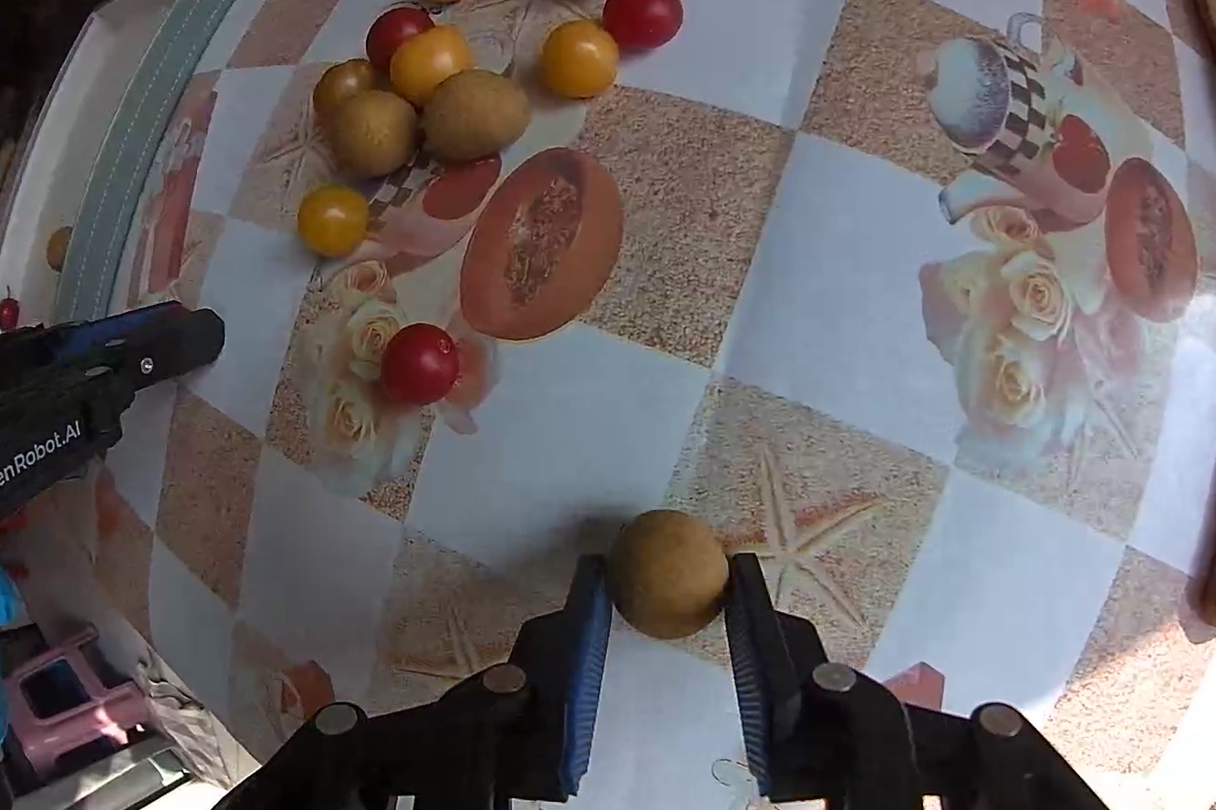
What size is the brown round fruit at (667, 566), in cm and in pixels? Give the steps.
True span ≈ 2.7 cm
Opposite edges: (667, 510), (667, 639)
Span in the image = 639 - 510 = 129 px
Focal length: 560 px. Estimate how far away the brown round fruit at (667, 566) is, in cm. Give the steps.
Distance from the camera = focal length · true span / span in the image = 560 · 2.7 / 129 = 11.7 cm
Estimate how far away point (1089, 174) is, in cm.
11.3
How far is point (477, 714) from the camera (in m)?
0.066
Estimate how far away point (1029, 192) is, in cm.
11.6
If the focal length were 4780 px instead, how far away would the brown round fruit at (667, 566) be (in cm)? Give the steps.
Distance from the camera = focal length · true span / span in the image = 4780 · 2.7 / 129 = 100.0 cm
